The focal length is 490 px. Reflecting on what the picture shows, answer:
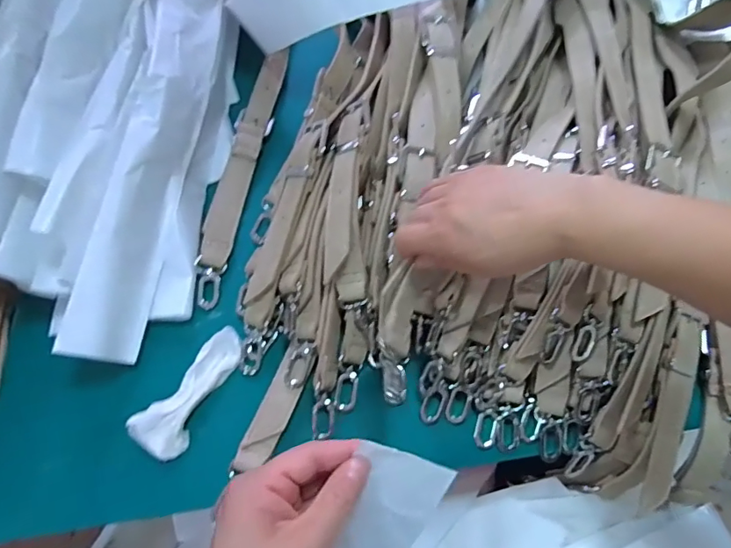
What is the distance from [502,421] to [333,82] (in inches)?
13.26

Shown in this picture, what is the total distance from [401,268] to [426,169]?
0.354ft

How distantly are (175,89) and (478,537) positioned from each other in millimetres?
473

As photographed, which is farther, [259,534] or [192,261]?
[192,261]

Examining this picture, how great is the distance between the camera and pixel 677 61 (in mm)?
492

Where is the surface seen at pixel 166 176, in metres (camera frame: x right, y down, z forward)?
(-0.167, -0.084, 0.438)

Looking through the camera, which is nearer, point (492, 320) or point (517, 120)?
point (492, 320)

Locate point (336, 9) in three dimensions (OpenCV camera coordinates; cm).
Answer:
(-2.7, -25.5, 46.2)

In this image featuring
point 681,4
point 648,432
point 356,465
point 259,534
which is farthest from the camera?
point 681,4

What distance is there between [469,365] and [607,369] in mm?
106

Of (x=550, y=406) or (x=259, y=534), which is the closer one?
(x=259, y=534)

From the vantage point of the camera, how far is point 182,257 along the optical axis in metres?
0.437

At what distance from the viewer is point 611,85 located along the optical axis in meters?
0.437

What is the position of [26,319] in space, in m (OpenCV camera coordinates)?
(-0.268, 0.034, 0.434)

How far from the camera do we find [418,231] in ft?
1.102

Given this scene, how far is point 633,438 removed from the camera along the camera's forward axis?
370 millimetres

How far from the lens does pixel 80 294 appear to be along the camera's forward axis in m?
0.385

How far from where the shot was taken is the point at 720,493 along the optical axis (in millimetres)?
1025

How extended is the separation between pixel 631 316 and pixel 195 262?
0.360 meters

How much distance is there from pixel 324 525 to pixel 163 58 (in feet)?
1.316

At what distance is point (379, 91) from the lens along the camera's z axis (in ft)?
1.456

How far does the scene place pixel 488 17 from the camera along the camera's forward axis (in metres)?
0.510

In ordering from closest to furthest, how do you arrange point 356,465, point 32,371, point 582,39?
1. point 356,465
2. point 32,371
3. point 582,39
